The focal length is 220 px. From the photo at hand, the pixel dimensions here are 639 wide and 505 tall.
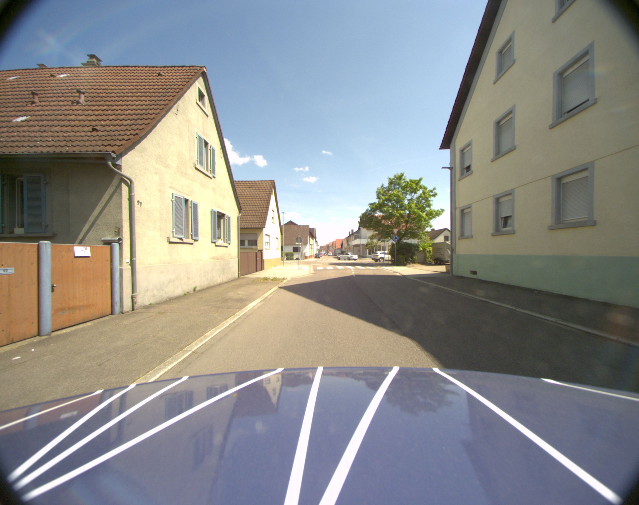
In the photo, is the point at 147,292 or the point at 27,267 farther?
the point at 147,292

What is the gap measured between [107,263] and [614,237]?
41.6 feet

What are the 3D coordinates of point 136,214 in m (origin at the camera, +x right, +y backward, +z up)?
(-4.99, -6.06, 1.10)

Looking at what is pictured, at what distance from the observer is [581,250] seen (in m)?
6.56

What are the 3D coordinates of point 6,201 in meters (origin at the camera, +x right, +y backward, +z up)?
(-7.82, -5.58, 1.32)

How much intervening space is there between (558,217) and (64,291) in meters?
13.3

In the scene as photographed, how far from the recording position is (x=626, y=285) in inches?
218

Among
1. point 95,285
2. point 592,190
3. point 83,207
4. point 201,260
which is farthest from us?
point 201,260

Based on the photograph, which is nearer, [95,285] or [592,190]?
[95,285]

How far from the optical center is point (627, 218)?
18.1 ft

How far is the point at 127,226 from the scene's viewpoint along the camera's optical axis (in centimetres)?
569

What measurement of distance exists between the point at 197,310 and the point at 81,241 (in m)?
3.16

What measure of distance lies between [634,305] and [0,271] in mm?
12821

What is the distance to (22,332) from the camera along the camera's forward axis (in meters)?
3.86

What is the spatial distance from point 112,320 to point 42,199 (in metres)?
3.44

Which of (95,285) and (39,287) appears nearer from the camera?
(39,287)

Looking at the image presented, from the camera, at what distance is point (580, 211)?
672 centimetres

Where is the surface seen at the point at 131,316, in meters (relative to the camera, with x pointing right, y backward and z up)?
(-4.85, -5.73, -1.57)

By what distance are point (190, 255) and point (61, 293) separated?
4109 mm

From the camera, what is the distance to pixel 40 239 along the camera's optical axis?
548 cm

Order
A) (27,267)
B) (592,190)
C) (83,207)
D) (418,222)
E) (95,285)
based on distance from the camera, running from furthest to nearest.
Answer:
(418,222) → (592,190) → (83,207) → (95,285) → (27,267)

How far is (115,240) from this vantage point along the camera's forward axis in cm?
550

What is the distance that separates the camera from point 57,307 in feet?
14.3
